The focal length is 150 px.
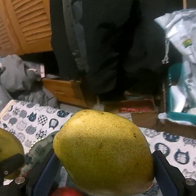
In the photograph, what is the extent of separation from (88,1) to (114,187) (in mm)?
471

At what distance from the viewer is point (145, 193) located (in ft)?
0.711

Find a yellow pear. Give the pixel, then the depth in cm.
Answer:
[102,155], 8.4 cm

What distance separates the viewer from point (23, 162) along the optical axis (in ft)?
0.502

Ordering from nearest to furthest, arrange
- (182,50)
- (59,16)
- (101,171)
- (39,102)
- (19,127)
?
(101,171) < (182,50) < (19,127) < (59,16) < (39,102)

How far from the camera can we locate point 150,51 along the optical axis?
47.1 centimetres

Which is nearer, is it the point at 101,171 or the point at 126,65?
the point at 101,171

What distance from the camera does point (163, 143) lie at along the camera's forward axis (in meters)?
0.285

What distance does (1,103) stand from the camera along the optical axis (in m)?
0.554

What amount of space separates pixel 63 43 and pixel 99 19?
21.4 centimetres

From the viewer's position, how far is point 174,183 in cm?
6.4

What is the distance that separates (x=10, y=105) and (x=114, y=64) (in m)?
0.451

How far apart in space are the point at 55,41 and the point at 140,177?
604mm

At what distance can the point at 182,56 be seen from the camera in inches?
14.91

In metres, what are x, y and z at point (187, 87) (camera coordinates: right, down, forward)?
(0.295, -0.044, 0.417)

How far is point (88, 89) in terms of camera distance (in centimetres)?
87.5

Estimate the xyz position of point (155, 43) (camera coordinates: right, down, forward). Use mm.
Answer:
(188, -188, 441)

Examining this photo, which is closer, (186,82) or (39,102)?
(186,82)
